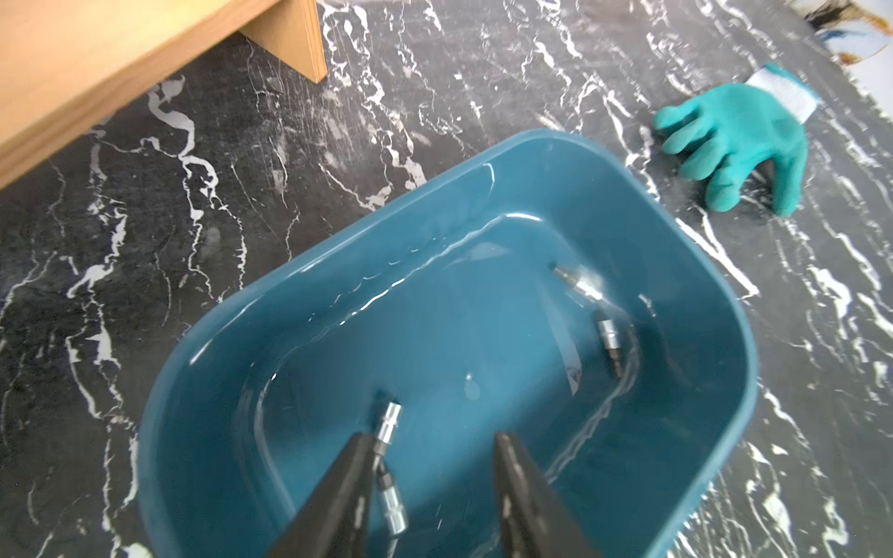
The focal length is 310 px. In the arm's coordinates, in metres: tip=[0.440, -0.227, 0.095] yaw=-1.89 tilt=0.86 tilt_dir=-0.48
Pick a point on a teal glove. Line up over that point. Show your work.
Teal glove: pixel (733, 124)
Where the gripper would land: (409, 428)
Offset right in the picture ≈ 0.286 m
Offset up in the picture ≈ 0.234 m
Picture right, in the arm's axes = (cos(yaw), sin(yaw)) = (cos(-1.89), sin(-1.89)) = (-0.314, -0.949)
Picture up, in the arm's axes = (-sin(yaw), cos(yaw)) = (0.949, -0.314)
Move = offset right × picture right + offset up × picture up = 0.286 × (-0.314, -0.949) + 0.234 × (0.949, -0.314) = (0.132, -0.345) m
New position = tip + move = (0.440, -0.227) + (0.132, -0.345) = (0.572, -0.572) m
Length of the move = √(0.132² + (-0.345)²) = 0.369 m
Already lined up (within 0.02 m)? 0.369 ≥ 0.02, so no
